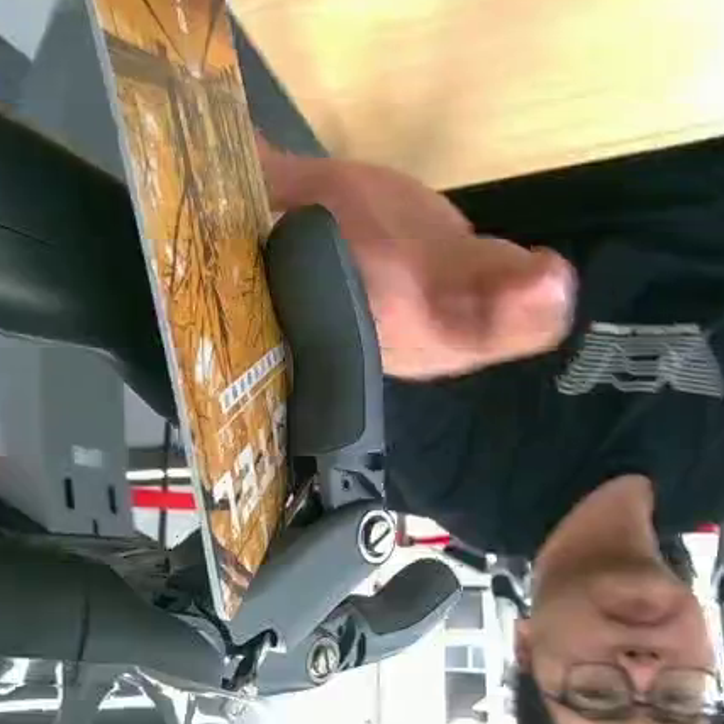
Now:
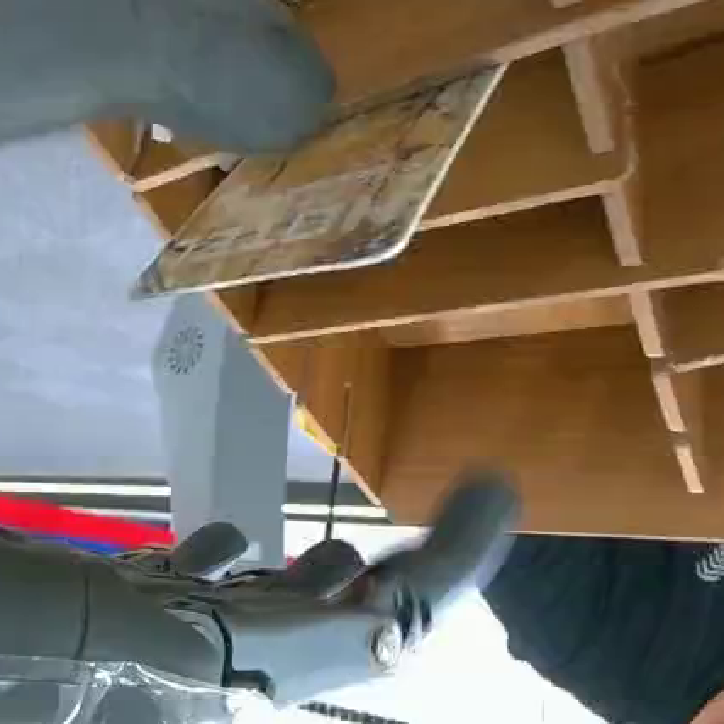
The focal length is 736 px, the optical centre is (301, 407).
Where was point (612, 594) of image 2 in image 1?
[481, 416]
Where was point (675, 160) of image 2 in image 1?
out of view
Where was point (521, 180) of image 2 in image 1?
out of view
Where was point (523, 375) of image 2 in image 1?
out of view
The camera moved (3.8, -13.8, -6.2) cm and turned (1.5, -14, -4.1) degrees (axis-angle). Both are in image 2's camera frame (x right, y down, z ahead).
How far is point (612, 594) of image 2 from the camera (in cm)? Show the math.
Match in image 1: (481, 416)
Lens distortion: small
Without the rotation = (481, 416) rotated by (-1.5, 14, 4.1) degrees = (686, 458)
Parallax in y = 458 - 594 = -136 px
Pixels from centre = 458 - 407 = 51 px
Depth = (focal length × move down - pixels from centre × move ahead) / parallax = (736 × (-13.8) - 51 × (-6.2)) / (-136) = (-10156.8 - (-316.2)) / (-136) = -9840.6 / (-136) = 72.4 cm
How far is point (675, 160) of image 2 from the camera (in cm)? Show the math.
Match in image 1: out of view, so can't triangulate
Depth by eye ≈ 15.1 cm
